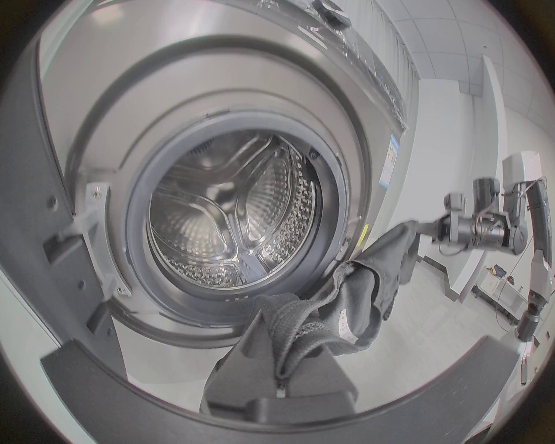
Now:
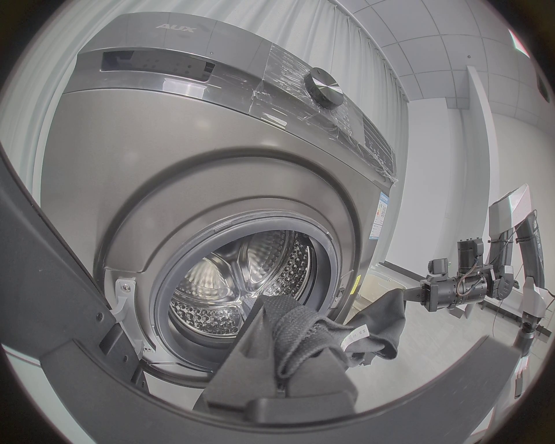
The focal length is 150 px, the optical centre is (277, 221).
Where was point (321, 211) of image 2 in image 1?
[330, 129]
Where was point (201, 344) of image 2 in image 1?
[190, 294]
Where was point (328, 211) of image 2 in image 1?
[338, 132]
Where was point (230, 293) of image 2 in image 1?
[227, 250]
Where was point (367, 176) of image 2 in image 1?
[379, 109]
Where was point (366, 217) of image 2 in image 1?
[376, 155]
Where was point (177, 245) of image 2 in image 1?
[159, 134]
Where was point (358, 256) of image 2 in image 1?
[367, 199]
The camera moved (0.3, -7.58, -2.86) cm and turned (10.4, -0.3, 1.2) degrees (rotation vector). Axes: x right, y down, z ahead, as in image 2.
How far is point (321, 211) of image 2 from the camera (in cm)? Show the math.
Same point in image 1: (330, 129)
Lens distortion: too large to triangulate
Depth ≈ 22.1 cm
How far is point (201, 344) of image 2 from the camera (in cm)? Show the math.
Same point in image 1: (190, 294)
Lens distortion: too large to triangulate
Depth ≈ 22.3 cm
